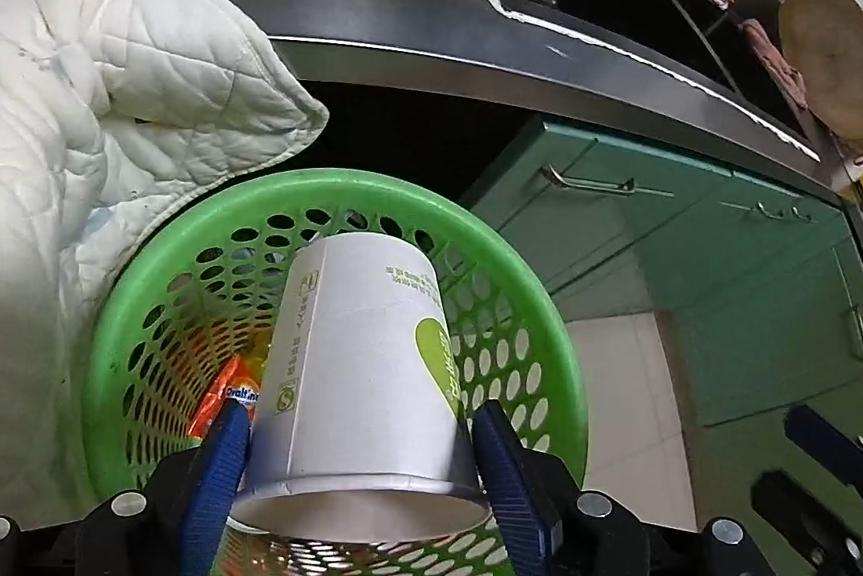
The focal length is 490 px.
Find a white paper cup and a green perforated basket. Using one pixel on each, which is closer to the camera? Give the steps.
White paper cup: at (368, 384), depth ~ 11.1 cm
Green perforated basket: at (520, 282), depth ~ 28.5 cm
Compare the depths: 11.1 < 28.5
Closer: white paper cup
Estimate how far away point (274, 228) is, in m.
0.280
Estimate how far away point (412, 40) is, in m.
0.252
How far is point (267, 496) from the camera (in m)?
0.101
